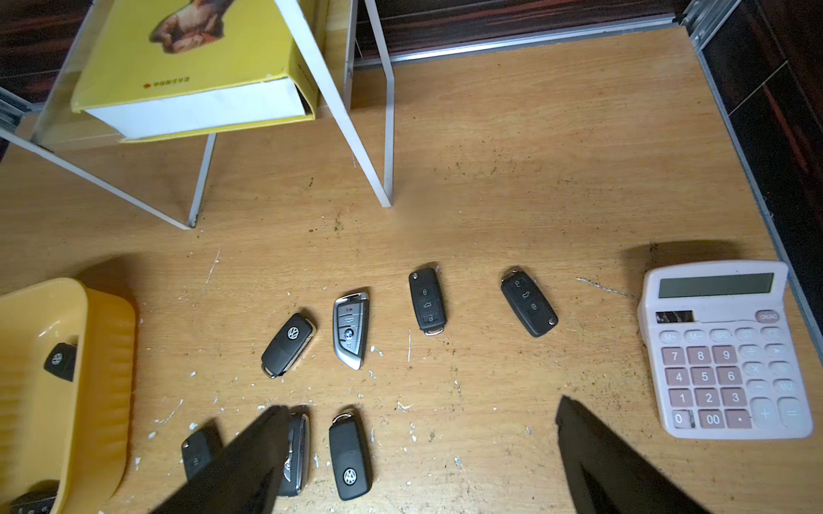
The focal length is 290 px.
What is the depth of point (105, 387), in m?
0.316
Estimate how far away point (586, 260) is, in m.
0.327
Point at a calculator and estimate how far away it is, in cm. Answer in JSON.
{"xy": [730, 391], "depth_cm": 25.4}
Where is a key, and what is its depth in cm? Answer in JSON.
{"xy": [533, 309], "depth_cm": 30.1}
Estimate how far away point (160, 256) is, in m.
0.400
